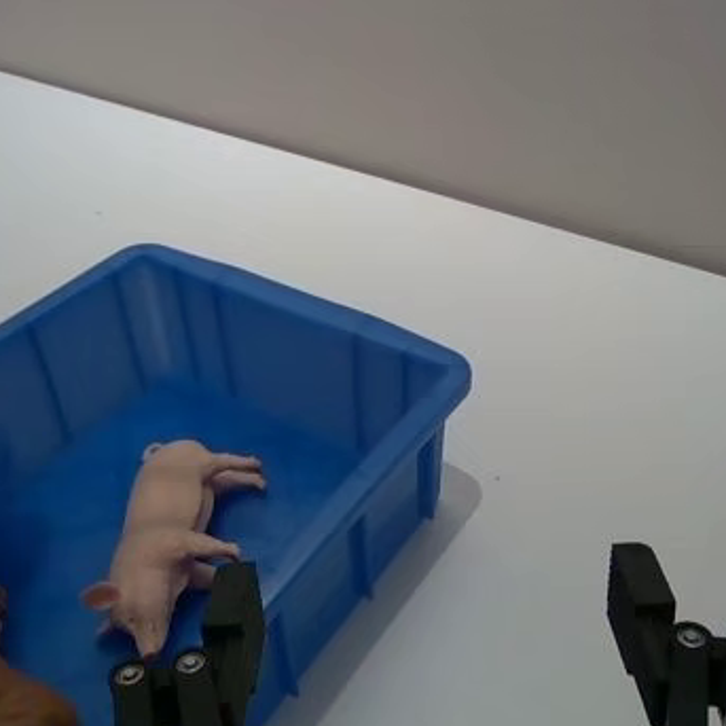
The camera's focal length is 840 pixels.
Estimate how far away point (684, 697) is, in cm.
14.0
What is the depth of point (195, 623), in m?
0.31
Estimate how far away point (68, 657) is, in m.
0.30
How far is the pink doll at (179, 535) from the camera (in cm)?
33.1
